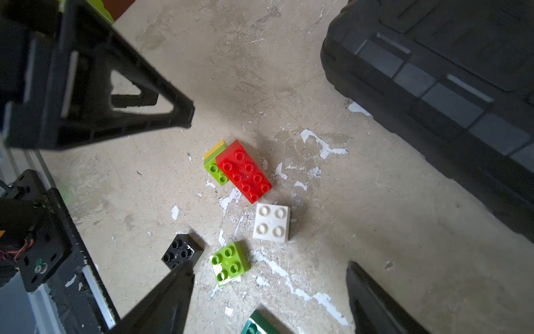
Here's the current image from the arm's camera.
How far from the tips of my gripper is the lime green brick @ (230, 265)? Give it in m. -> 0.114 m
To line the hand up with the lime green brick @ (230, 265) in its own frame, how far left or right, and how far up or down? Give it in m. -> 0.037 m to the left, 0.083 m down
